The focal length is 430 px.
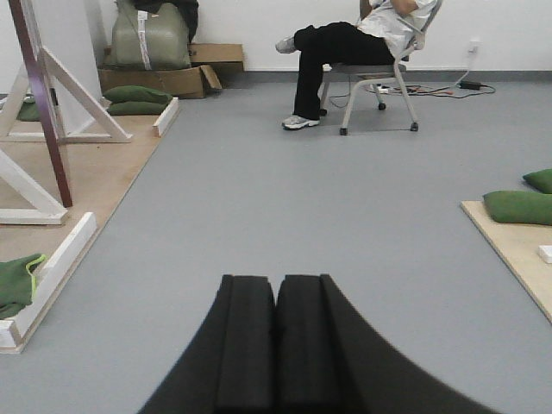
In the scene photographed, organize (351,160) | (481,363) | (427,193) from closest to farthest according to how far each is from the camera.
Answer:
(481,363) < (427,193) < (351,160)

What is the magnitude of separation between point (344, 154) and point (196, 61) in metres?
1.83

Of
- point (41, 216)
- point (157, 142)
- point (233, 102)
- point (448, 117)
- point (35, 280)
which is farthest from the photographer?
point (233, 102)

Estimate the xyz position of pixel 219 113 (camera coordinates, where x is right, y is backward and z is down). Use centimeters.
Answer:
(-42.2, -323.8, -61.3)

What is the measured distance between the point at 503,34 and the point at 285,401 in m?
4.54

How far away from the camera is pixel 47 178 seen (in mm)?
2205

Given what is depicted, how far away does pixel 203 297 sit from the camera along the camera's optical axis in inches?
56.42

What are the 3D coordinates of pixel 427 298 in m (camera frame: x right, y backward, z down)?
(0.502, -1.423, 0.346)

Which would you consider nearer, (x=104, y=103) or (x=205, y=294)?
(x=205, y=294)

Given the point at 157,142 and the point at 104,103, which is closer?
the point at 157,142

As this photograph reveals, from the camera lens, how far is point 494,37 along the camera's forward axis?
12.709ft

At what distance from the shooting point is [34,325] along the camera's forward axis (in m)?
1.31

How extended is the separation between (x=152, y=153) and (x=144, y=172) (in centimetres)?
25.2

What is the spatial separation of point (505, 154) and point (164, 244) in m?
2.02

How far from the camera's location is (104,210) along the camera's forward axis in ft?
6.34

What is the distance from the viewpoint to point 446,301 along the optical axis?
4.643ft

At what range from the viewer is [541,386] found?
112.6 cm

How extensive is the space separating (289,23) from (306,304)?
4033 millimetres

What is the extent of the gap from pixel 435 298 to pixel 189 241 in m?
0.94

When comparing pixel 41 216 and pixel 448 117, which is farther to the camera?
pixel 448 117

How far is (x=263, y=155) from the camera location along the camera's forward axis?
251.3cm

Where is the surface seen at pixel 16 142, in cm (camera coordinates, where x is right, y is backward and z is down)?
(-158.6, -264.8, -31.8)

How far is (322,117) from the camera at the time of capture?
10.345 feet
